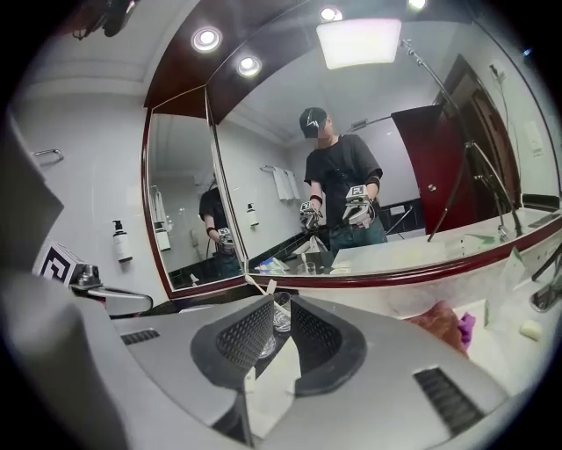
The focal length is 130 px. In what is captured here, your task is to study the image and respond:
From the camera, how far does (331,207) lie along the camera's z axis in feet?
2.931

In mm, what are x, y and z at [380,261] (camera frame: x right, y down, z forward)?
(458, 161, 524)

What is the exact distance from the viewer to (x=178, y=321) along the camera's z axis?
0.048m

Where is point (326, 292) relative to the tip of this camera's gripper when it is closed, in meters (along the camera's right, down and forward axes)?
(0.122, 0.119, 0.212)

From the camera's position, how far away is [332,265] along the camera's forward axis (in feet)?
2.186

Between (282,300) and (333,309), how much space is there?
335 mm

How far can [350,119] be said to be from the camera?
4.532 ft

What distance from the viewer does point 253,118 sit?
43.85 inches

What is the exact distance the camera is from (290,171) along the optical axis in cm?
159.3

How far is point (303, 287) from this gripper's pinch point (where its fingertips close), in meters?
0.281

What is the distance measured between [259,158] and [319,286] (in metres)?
1.289

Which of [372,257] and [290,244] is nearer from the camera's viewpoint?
[372,257]

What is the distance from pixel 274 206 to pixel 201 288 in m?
0.963

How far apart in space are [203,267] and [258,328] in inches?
73.80

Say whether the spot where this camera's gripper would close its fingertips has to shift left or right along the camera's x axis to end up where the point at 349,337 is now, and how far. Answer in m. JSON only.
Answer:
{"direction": "right", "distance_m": 0.039}

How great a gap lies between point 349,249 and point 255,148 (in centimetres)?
125.0

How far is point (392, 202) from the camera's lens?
68.47 inches

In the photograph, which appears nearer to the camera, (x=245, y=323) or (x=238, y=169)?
(x=245, y=323)

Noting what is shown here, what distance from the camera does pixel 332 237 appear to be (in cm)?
93.6

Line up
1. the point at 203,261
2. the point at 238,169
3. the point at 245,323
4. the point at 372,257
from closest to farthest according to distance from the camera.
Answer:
the point at 245,323, the point at 372,257, the point at 238,169, the point at 203,261

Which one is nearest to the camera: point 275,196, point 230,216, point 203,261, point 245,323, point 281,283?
point 245,323

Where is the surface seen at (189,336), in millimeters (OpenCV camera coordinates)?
(-40, 47, 40)

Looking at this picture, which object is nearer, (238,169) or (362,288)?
(362,288)

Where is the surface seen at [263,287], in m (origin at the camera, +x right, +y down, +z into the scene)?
(-0.066, 0.216, 0.442)

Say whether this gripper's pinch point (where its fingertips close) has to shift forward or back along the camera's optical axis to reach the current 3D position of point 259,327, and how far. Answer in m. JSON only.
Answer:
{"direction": "back", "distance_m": 0.031}

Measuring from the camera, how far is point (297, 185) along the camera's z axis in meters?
1.720

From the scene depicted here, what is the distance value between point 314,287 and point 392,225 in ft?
7.829
